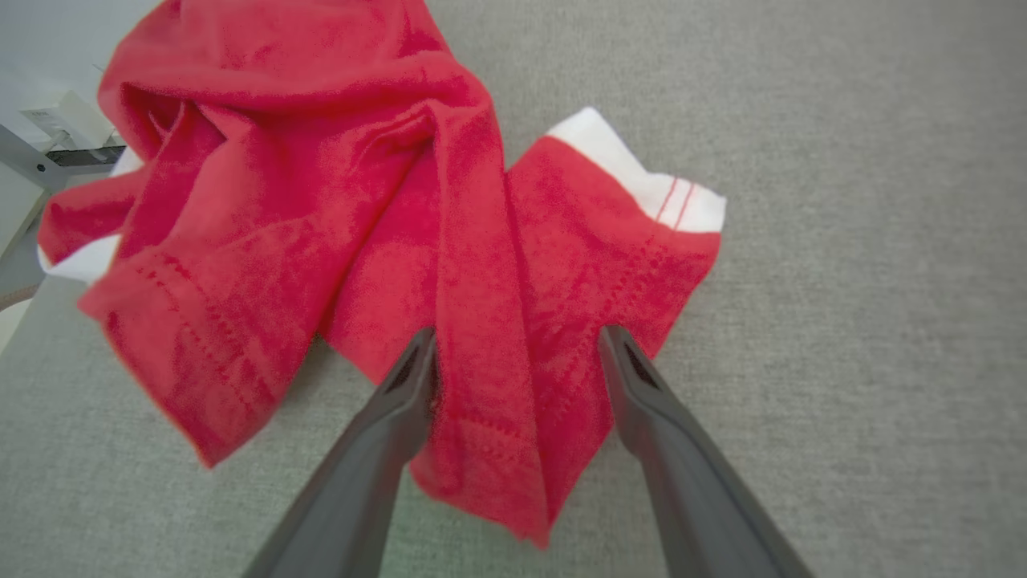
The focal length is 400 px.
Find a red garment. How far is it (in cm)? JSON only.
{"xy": [322, 213], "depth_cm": 10.9}
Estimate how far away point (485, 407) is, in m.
0.09
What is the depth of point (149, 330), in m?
0.08
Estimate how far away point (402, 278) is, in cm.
11.0
